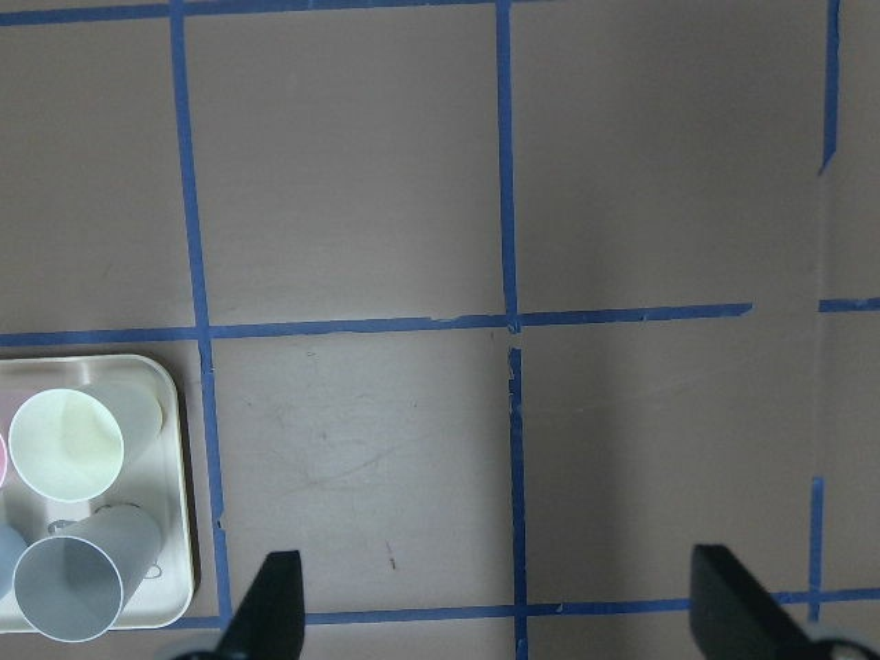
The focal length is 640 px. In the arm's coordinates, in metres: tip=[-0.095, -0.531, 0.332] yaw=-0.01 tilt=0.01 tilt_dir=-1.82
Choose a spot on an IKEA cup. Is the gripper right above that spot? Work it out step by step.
IKEA cup: pixel (77, 576)
Where the gripper would land: (460, 356)
Gap right in the image ~ -0.281 m
Gap up in the image ~ -0.150 m
Image right, in the arm's axes = (cos(yaw), sin(yaw)) = (cos(-0.01), sin(-0.01)) = (1.000, -0.010)
Image up, in the arm's axes = (-sin(yaw), cos(yaw)) = (0.010, 1.000)
Move = gap right * image right + gap up * image up = -0.281 * (1.000, -0.010) + (-0.150) * (0.010, 1.000) = (-0.283, -0.147) m
Target = tip + move = (-0.095, -0.531) + (-0.283, -0.147) = (-0.378, -0.678) m
Distance to move = sqrt((-0.283)**2 + (-0.147)**2) = 0.319 m
Lined up (within 0.02 m)? 0.319 >= 0.02, so no
